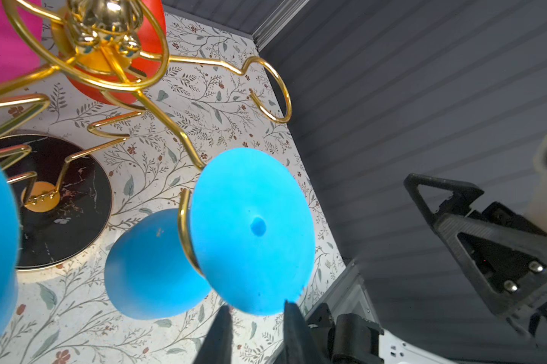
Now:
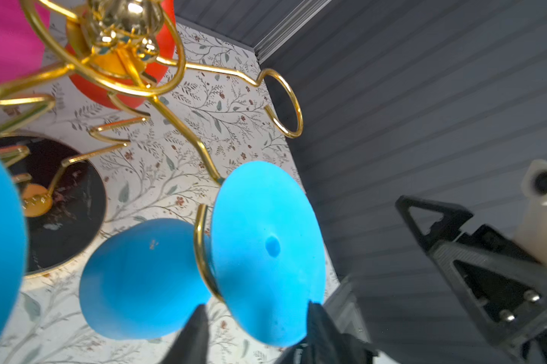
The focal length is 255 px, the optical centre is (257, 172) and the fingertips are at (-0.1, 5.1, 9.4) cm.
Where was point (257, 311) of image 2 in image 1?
[241, 285]
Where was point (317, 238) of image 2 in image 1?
[310, 219]
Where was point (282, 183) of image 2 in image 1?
[267, 167]
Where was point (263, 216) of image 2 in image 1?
[247, 198]
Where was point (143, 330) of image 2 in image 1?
[156, 311]
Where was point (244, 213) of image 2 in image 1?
[227, 196]
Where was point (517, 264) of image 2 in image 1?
[524, 236]
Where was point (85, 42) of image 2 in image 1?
[69, 42]
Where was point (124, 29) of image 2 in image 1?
[105, 27]
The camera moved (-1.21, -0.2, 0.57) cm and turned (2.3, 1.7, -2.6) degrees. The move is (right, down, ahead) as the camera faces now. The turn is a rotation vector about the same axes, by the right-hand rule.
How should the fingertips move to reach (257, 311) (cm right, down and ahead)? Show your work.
Match in image 1: (241, 285)
Lens distortion: small
Corrected for the turn = (241, 285) rotated by (-2.3, -1.7, 2.6) degrees = (228, 297)
Shift in x = 228 - 257 = -29 px
Pixels from centre = 228 - 257 = -29 px
Depth = (focal length * move right - pixels from centre * move ahead) / shift = (255 * (-1.21) - (-29) * 0.57) / (-29) = (-308.55 - (-16.53)) / (-29) = -292.02 / (-29) = 10.1 cm
Right of the camera ≈ 0.0 cm
Down from the camera ≈ 5.1 cm
From the fingertips = (right, down, depth) - fingertips = (0.0, 5.1, 10.1) - (-0.1, 5.1, 9.4) = (0.1, 0.0, 0.7) cm
Between the fingers? maybe
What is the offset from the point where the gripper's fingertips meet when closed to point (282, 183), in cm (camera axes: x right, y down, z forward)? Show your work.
Match in image 1: (267, 167)
Lens distortion: small
Corrected for the turn = (267, 167) rotated by (-2.3, -1.7, 2.6) degrees = (259, 178)
Shift in x = 259 - 282 = -23 px
Pixels from centre = 259 - 257 = 2 px
Depth = (focal length * move right - pixels from centre * move ahead) / shift = (255 * (-1.21) - 2 * 0.57) / (-23) = (-308.55 - 1.14) / (-23) = -309.69 / (-23) = 13.5 cm
Right of the camera = (x - centre x) * depth / focal length = (282 - 257) * 13.5 / 255 = 1.3 cm
Down from the camera = (y - centre y) * depth / focal length = (183 - 172) * 13.5 / 255 = 0.6 cm
From the fingertips = (right, down, depth) - fingertips = (1.3, 0.6, 13.5) - (-0.1, 5.1, 9.4) = (1.4, -4.5, 4.1) cm
Between the fingers? no
